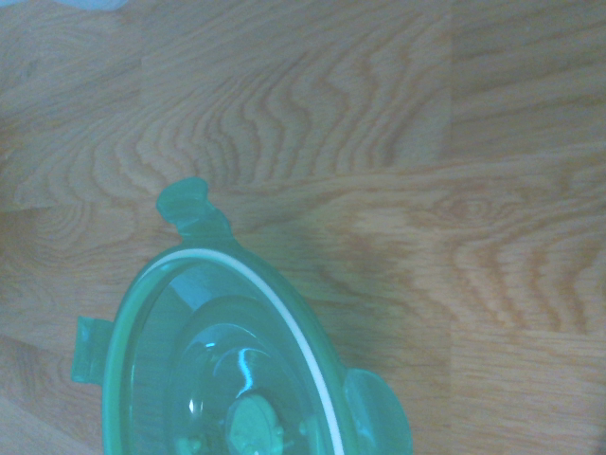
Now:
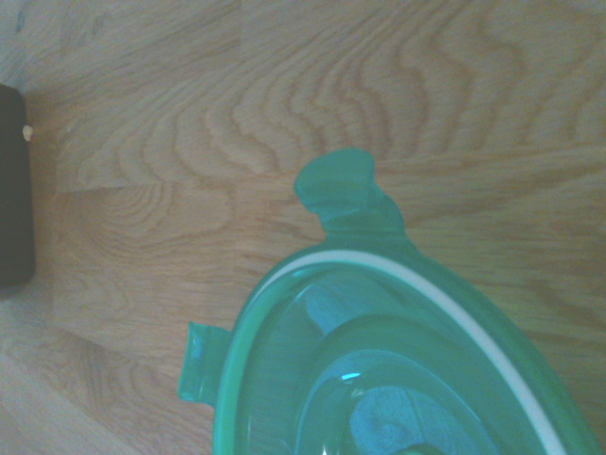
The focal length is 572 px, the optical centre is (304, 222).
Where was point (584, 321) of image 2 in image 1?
[343, 291]
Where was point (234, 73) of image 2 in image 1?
[136, 116]
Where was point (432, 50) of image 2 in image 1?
[261, 108]
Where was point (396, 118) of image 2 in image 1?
[242, 155]
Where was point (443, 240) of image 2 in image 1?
[270, 241]
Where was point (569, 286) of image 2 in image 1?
[335, 268]
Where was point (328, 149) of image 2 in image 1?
[200, 176]
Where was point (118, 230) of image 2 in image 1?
[48, 244]
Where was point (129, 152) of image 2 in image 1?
[56, 177]
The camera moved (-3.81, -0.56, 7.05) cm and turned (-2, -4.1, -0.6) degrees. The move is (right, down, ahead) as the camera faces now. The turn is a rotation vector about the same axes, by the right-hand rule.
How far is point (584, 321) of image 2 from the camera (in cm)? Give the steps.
In image 1: (343, 291)
Lens distortion: small
Without the rotation = (343, 291) rotated by (2, 4.1, 0.6) degrees = (384, 272)
Shift in x = 384 - 584 = -200 px
Pixels from centre = 384 - 304 = 80 px
Depth = (focal length * move right - pixels from centre * move ahead) / shift = (572 * (-3.81) - 80 * 7.05) / (-200) = (-2179.32 - 564) / (-200) = -2743.32 / (-200) = 13.7 cm
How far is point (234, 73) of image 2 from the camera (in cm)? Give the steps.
In image 1: (136, 116)
Lens distortion: small
Without the rotation = (136, 116) rotated by (2, 4.1, 0.6) degrees = (180, 96)
Shift in x = 180 - 234 = -54 px
Pixels from centre = 180 - 304 = -124 px
Depth = (focal length * move right - pixels from centre * move ahead) / shift = (572 * (-3.81) - (-124) * 7.05) / (-54) = (-2179.32 - (-874.2)) / (-54) = -1305.12 / (-54) = 24.2 cm
